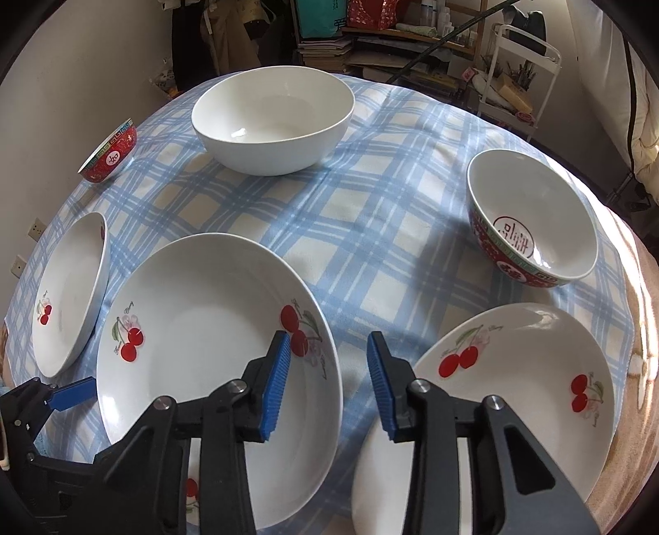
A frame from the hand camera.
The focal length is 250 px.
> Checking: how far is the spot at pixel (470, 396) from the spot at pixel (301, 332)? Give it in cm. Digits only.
10.6
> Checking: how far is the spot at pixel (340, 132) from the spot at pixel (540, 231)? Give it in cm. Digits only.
17.7
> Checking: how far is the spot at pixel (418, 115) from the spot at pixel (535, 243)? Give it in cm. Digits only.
18.6
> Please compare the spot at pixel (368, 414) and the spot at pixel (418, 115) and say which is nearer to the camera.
spot at pixel (368, 414)
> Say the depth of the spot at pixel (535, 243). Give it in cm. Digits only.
15.2
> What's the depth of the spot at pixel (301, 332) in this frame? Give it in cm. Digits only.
12.9
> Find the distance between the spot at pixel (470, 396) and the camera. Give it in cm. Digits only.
12.0
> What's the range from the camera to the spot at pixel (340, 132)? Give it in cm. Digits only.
16.5
